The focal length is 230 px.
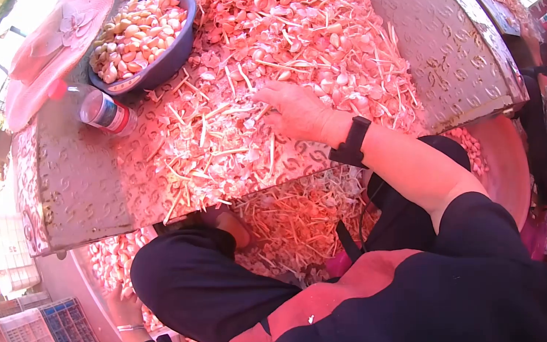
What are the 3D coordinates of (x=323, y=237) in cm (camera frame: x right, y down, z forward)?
(14.8, 19.7, 64.5)

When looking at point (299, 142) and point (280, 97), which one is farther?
point (299, 142)

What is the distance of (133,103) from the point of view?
44.5cm

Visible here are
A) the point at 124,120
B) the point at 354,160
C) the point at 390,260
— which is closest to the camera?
the point at 390,260

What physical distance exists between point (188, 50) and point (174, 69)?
0.188 ft

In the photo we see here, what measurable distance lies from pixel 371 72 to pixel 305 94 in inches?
6.72

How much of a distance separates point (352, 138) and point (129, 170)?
428 mm

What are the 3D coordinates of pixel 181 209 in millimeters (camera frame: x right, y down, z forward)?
(-171, 69, 395)

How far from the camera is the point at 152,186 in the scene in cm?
40.6

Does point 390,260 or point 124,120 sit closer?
point 390,260

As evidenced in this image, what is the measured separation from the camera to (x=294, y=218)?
66.2 cm

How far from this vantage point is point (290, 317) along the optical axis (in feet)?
0.88

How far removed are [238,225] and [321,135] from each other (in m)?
0.47

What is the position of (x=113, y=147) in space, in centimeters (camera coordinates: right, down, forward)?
(-35.9, -6.0, 41.5)

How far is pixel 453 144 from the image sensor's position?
28.1cm

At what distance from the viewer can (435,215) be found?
238mm

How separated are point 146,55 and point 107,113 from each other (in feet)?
0.42

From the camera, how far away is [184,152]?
0.39 m

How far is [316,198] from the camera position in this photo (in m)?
0.64

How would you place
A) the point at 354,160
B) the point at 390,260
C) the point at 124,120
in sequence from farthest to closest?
1. the point at 124,120
2. the point at 354,160
3. the point at 390,260

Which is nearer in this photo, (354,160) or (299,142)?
(354,160)

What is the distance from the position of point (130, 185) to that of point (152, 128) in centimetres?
12.9

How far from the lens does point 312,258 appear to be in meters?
0.68
